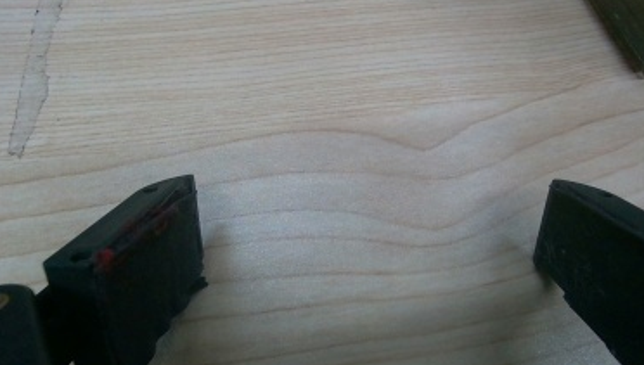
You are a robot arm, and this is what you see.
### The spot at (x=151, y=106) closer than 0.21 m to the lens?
yes

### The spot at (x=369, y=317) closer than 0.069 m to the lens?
no

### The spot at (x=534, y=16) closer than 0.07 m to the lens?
no

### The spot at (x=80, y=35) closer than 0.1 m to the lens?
no

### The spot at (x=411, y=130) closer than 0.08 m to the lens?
no

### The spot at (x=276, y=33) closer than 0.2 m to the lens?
yes

